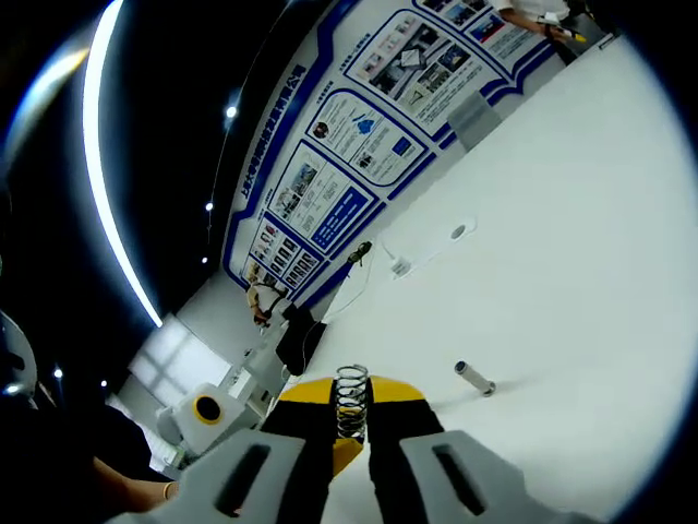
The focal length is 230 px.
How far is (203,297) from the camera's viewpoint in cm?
411.7

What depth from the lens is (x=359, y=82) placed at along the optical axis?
5.150 feet

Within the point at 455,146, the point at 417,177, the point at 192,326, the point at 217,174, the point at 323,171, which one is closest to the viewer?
the point at 455,146

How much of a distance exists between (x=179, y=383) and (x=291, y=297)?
2.94 m

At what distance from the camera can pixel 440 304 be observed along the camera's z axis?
1.162 ft

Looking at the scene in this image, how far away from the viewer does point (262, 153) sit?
2.39 metres

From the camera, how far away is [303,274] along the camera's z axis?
3617mm

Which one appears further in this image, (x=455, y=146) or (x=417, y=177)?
(x=417, y=177)

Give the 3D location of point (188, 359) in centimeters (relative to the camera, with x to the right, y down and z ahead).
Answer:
(-319.6, 173.8, 334.9)

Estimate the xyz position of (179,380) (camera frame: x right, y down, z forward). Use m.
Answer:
(-3.300, 2.099, 3.045)

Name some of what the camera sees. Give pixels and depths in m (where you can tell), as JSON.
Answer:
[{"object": "short pin", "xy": [474, 380], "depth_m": 0.163}, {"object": "spring", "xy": [352, 384]}]

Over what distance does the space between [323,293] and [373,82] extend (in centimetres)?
311.6

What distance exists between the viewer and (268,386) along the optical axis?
1.43 meters

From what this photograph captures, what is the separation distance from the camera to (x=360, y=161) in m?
2.13

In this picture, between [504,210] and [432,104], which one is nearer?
[504,210]

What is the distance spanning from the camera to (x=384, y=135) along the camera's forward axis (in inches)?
73.86

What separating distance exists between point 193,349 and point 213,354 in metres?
0.43

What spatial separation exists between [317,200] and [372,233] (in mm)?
757
